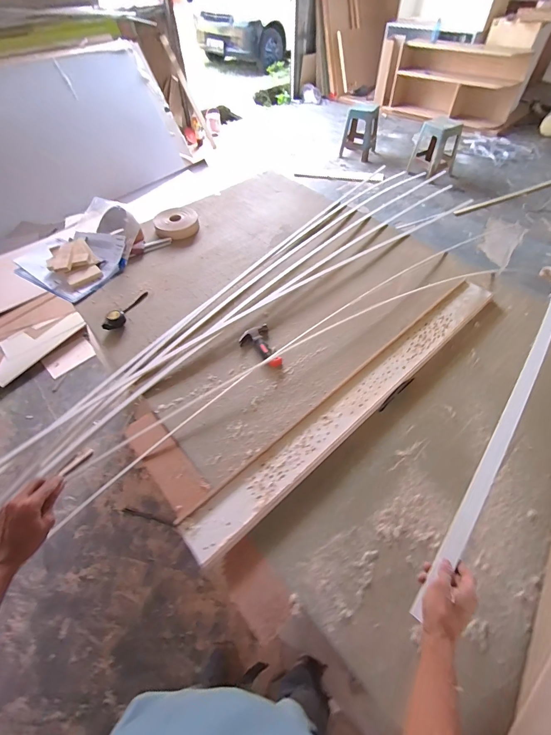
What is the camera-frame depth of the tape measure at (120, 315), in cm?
107.5
